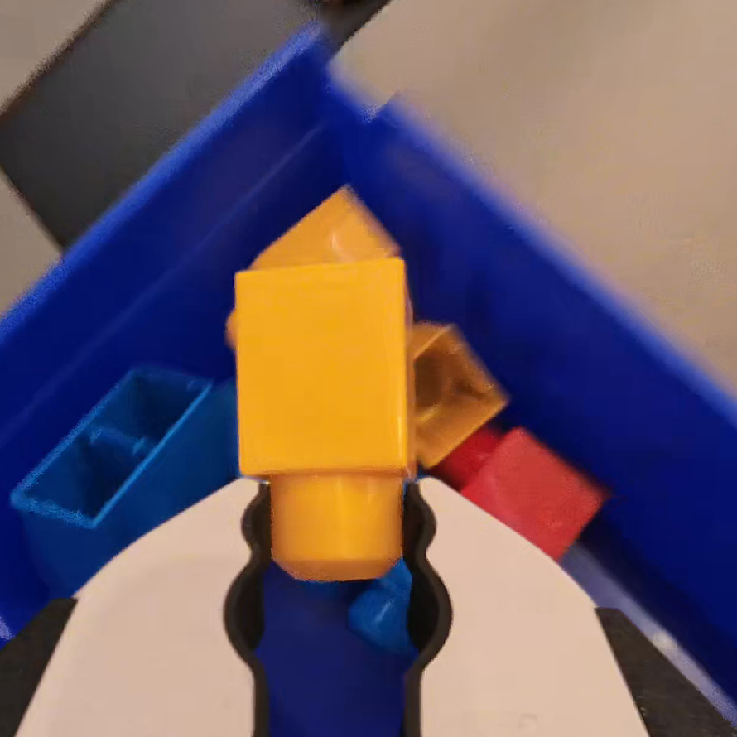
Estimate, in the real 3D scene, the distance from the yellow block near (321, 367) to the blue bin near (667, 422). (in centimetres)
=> 9.4
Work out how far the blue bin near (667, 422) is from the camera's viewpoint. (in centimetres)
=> 16.8
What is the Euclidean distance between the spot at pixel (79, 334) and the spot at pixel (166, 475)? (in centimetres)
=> 5.3
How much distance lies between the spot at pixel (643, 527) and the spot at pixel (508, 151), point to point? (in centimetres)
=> 16.5
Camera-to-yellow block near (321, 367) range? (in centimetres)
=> 12.3
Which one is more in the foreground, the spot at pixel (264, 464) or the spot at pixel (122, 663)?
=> spot at pixel (122, 663)
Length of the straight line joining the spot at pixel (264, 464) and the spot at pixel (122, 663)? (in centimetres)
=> 4.9
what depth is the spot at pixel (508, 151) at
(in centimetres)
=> 30.4
